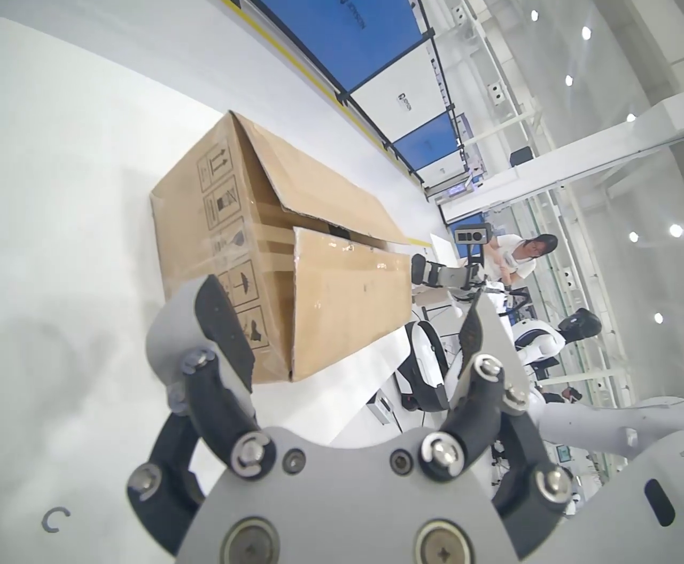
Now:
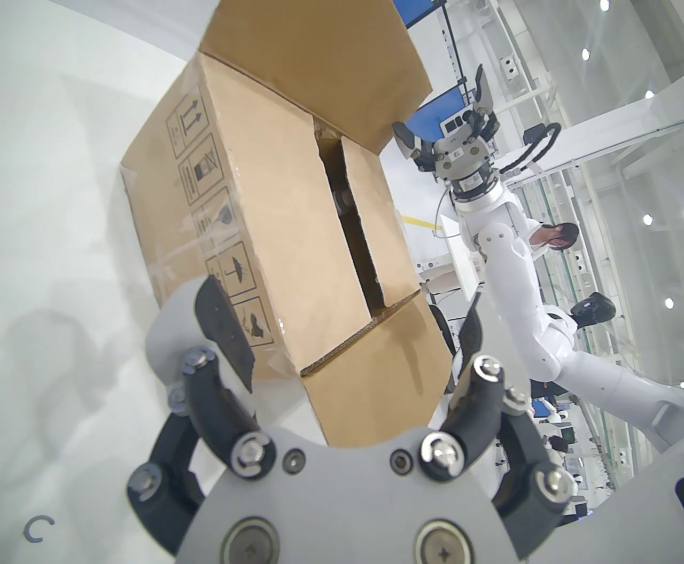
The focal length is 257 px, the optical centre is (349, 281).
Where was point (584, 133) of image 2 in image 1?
[569, 155]
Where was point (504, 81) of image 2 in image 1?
[492, 107]
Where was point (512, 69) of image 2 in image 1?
[499, 95]
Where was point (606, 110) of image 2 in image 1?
[590, 133]
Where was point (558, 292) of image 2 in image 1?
[549, 308]
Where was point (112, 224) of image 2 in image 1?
[134, 243]
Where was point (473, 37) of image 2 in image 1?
[461, 65]
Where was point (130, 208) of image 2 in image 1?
[149, 228]
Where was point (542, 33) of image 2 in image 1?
[527, 61]
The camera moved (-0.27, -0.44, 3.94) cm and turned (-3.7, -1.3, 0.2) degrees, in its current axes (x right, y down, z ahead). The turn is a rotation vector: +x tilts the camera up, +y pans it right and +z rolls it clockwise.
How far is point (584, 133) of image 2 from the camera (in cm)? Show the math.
Same point in image 1: (569, 155)
Lens distortion: too large to triangulate
Depth by eye ≈ 410.7 cm
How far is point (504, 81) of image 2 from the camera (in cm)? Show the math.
Same point in image 1: (492, 107)
Lens distortion: too large to triangulate
Depth by eye ≈ 474.4 cm
